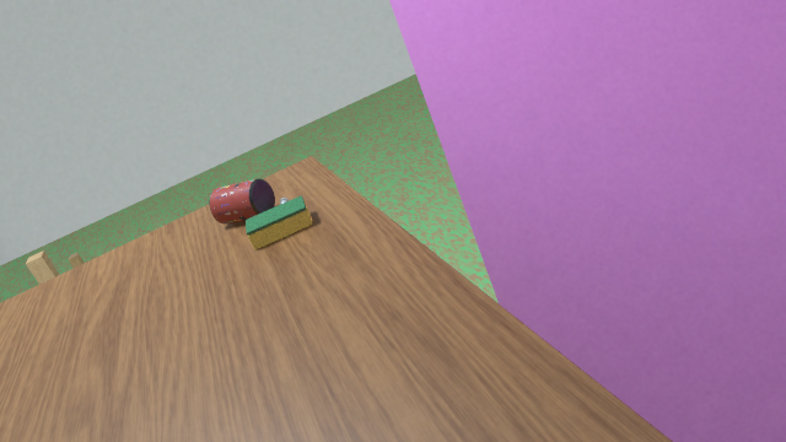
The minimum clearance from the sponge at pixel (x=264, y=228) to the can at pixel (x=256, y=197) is 56 millimeters.
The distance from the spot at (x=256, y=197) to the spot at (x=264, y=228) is 140 millimeters.
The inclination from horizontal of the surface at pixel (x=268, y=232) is 89 degrees.
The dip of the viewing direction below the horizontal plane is 22 degrees.
